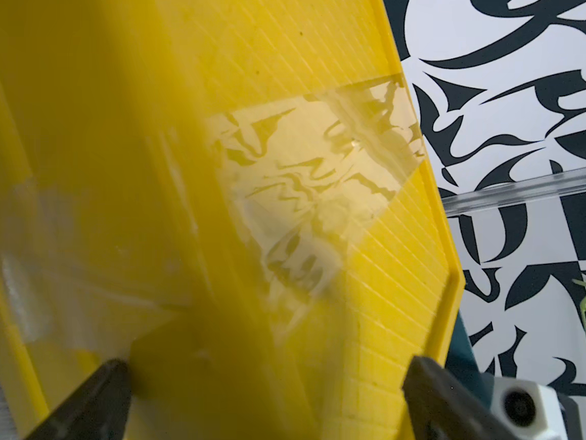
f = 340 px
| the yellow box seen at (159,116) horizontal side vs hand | left |
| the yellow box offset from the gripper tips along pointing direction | 0.6 cm |
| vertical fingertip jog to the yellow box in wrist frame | up 6.8 cm |
